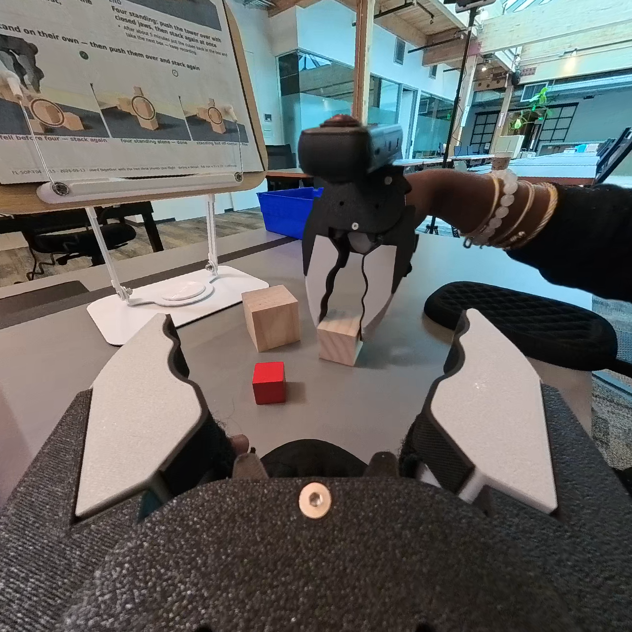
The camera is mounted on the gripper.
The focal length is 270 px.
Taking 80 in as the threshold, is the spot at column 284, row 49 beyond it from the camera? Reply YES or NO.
YES.
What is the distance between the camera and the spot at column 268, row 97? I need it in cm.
Estimated at 491.2 cm.
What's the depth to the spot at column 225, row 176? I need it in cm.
Maybe 34.6 cm.
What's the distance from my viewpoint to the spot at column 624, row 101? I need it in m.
Looks like 4.647 m.
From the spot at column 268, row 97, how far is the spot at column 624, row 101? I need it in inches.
Best guess: 248.6 in.
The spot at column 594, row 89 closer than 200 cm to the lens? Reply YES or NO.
NO.
